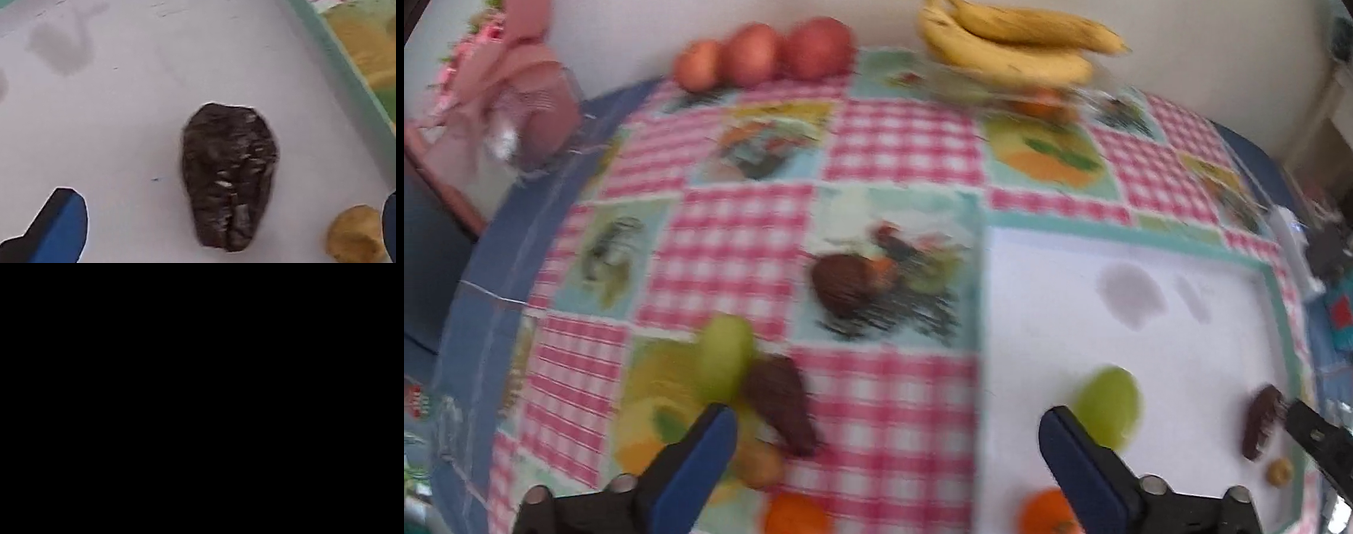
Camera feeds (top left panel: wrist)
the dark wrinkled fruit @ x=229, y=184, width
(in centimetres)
~3.4 centimetres.
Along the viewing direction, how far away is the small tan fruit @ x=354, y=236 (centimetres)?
~14.4 centimetres.
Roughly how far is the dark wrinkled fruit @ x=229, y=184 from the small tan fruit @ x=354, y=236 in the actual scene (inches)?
~1.9 inches.
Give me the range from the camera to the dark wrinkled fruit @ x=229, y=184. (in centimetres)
~15.2 centimetres.
